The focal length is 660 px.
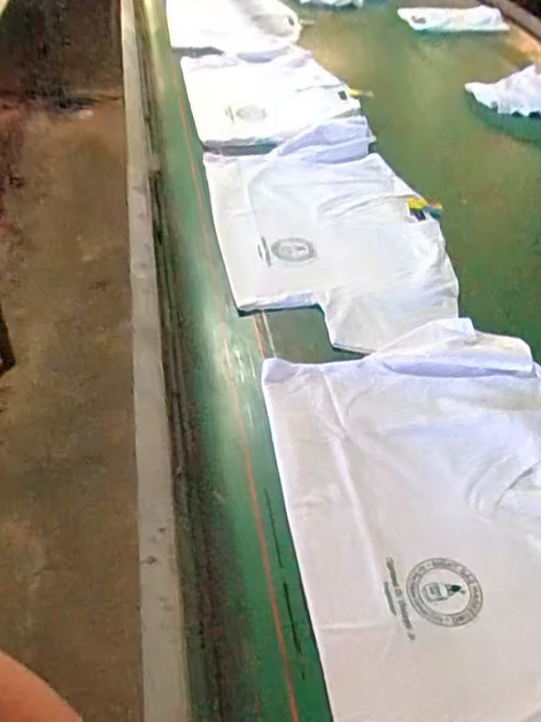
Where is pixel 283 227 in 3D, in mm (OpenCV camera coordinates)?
(26, -236, 1207)

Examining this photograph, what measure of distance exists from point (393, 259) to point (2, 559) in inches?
51.62

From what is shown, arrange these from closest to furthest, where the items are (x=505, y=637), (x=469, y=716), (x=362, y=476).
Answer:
(x=469, y=716) → (x=505, y=637) → (x=362, y=476)

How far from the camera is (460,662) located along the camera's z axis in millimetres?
584

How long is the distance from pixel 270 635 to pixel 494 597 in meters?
0.225

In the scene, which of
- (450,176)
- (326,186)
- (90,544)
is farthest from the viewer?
(90,544)

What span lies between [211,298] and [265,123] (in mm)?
631

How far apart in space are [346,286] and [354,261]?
74 mm

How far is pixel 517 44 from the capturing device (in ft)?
6.483

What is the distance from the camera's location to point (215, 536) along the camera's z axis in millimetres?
723

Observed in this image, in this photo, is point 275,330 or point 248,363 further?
point 275,330

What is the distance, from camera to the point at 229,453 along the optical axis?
81.4 cm

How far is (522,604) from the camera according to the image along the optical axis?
0.620 metres

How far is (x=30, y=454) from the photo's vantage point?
1.965 metres

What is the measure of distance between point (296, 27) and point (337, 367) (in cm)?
148.5

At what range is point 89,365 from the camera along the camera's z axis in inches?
87.00

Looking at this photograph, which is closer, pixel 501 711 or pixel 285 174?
pixel 501 711

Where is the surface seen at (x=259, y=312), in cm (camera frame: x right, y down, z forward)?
(-1.4, -7.0, 99.4)

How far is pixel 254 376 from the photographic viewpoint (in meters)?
0.860

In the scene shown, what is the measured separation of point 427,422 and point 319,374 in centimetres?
15.6

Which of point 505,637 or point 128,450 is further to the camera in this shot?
point 128,450

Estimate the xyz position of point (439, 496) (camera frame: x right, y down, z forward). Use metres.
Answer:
(0.189, 0.151, 0.714)

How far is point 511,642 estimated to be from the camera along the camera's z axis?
0.594m
